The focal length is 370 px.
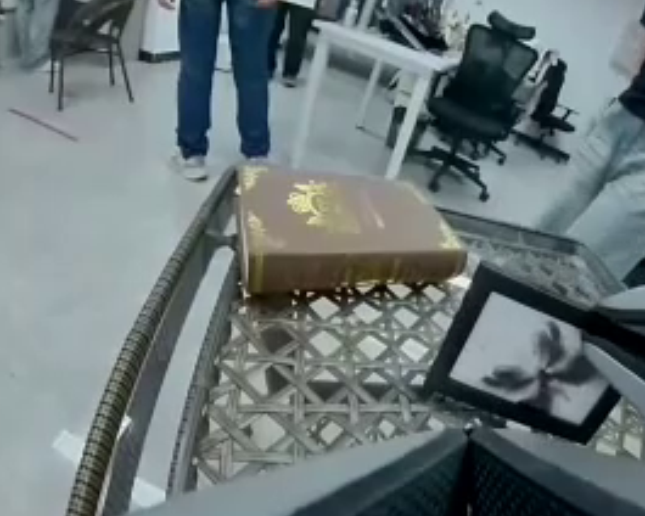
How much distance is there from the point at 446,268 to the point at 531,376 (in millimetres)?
156

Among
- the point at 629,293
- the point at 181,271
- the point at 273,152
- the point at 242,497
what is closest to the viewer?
the point at 242,497

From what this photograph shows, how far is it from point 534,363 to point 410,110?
5.057ft

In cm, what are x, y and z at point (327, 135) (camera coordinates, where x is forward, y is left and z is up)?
(255.5, -0.7, 85.1)

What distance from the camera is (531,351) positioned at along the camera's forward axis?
0.755 feet

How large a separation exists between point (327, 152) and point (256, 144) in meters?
0.566

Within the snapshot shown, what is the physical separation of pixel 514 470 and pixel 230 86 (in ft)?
11.008

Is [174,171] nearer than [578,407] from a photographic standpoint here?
No

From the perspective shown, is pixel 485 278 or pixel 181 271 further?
pixel 181 271

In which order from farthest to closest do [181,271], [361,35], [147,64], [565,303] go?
[147,64] > [361,35] > [181,271] > [565,303]

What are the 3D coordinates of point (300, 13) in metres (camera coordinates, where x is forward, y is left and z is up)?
(3.053, 0.323, 2.160)

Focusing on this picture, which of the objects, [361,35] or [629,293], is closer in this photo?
[629,293]

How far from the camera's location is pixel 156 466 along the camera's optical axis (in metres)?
0.214

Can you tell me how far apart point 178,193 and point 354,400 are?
5.126 ft

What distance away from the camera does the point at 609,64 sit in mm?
3148

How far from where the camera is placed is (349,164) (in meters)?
2.236

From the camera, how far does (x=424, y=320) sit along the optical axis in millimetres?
354

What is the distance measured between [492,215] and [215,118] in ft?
6.156

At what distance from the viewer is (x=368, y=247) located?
335 mm

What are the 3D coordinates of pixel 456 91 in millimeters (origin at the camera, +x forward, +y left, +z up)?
(2241, -843, 1149)

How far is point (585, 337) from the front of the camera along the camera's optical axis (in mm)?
195

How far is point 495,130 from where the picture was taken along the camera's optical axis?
80.45 inches

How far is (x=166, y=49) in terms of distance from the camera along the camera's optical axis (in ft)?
10.430
